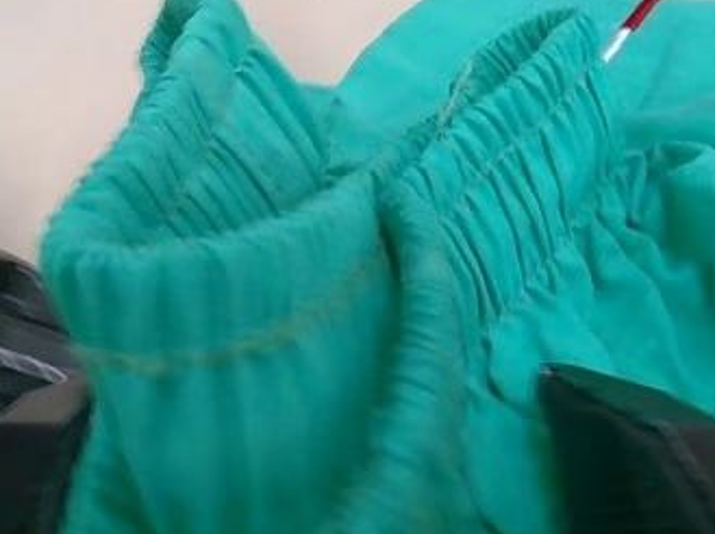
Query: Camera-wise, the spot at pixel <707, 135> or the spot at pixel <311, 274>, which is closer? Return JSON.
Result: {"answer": "spot at pixel <311, 274>"}
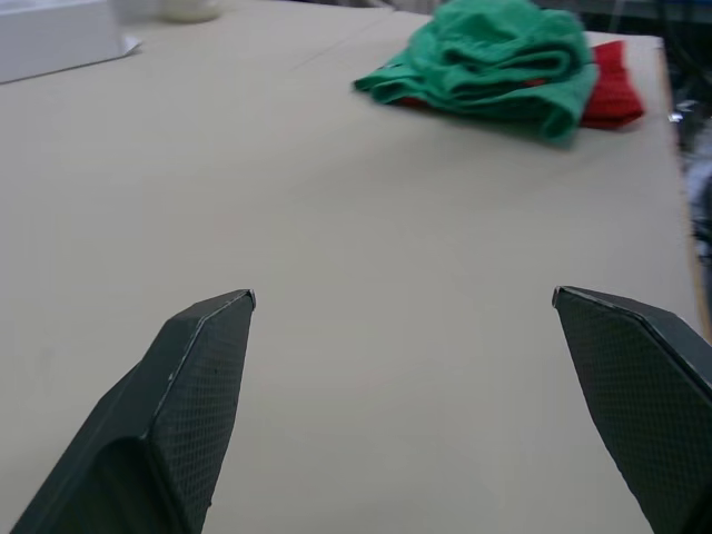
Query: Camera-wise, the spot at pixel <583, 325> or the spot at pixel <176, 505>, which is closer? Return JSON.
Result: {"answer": "spot at pixel <176, 505>"}
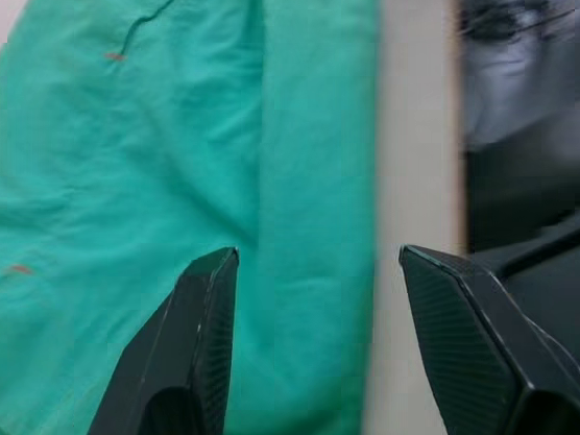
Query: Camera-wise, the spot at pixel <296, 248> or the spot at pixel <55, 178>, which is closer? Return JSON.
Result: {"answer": "spot at pixel <296, 248>"}
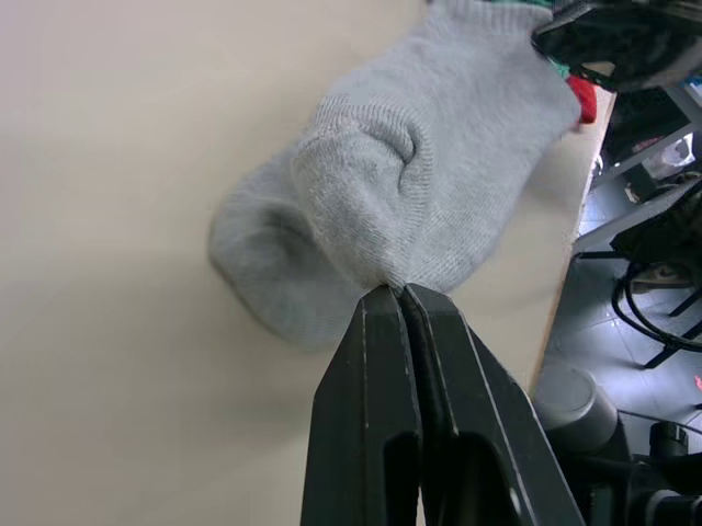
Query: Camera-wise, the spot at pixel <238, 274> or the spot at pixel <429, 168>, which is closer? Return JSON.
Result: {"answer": "spot at pixel <429, 168>"}
